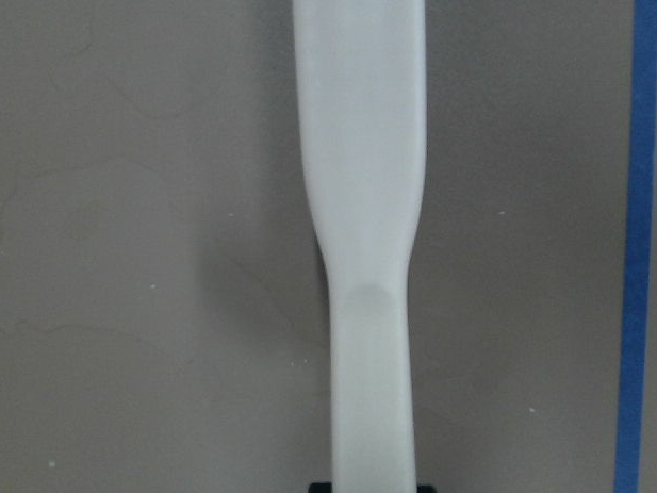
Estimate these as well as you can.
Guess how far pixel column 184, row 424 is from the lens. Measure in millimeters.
Depth: 224 mm.
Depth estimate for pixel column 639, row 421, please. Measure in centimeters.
That's 20.7 cm.
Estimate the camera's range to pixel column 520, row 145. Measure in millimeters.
That's 201 mm.
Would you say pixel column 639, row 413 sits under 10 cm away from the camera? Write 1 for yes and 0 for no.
0
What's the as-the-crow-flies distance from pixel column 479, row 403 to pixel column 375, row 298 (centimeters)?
roughly 10.1 cm
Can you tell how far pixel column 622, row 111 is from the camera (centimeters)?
The depth is 19.7 cm.
